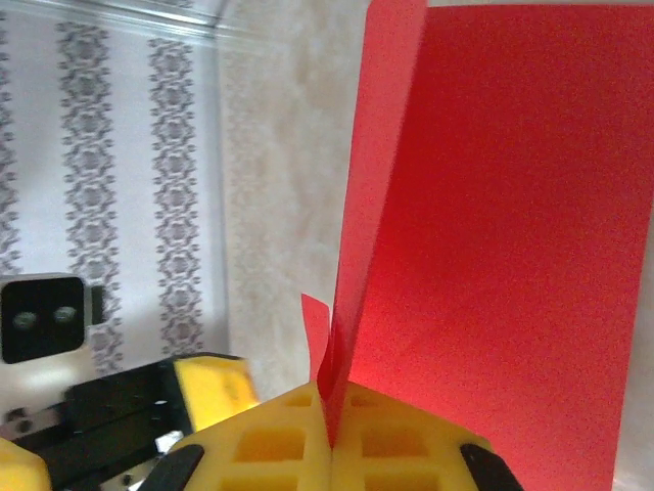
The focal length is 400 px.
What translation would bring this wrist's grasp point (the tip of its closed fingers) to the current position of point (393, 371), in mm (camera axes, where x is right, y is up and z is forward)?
(33, -27, 111)

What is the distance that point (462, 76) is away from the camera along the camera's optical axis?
17.5 centimetres

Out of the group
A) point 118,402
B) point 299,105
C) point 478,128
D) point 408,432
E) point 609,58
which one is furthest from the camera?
point 299,105

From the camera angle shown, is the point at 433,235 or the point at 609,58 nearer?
the point at 609,58

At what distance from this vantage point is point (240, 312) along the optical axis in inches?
24.44

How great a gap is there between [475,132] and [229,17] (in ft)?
1.832

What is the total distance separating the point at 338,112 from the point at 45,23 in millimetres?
601

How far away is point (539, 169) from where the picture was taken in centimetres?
15.8

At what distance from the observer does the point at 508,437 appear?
0.169 meters

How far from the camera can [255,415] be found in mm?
73

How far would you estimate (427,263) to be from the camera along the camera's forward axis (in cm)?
19.1

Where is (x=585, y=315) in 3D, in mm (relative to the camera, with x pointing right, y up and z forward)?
(97, -25, 149)

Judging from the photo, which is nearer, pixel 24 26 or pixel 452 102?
pixel 452 102

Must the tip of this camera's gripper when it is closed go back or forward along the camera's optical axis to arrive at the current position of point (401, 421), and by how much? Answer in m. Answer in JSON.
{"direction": "back", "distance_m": 0.023}

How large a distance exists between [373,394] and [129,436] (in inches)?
7.75

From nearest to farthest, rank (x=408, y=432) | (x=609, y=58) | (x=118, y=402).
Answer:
1. (x=408, y=432)
2. (x=609, y=58)
3. (x=118, y=402)

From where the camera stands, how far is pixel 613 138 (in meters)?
0.141

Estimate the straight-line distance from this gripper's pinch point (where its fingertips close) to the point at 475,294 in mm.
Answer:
108

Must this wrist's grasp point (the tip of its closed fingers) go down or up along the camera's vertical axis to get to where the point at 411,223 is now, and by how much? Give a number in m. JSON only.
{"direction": "up", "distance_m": 0.048}

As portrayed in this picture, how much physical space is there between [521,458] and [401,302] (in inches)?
3.26

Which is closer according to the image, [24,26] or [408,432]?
[408,432]

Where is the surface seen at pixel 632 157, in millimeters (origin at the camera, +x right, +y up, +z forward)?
(106, 32, 138)

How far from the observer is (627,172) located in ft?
0.455

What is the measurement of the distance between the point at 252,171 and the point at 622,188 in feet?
1.454

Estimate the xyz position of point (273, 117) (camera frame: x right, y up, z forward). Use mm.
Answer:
(-60, 148, 449)

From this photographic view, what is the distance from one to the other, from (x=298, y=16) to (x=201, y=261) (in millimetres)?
477

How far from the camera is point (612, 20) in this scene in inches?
5.48
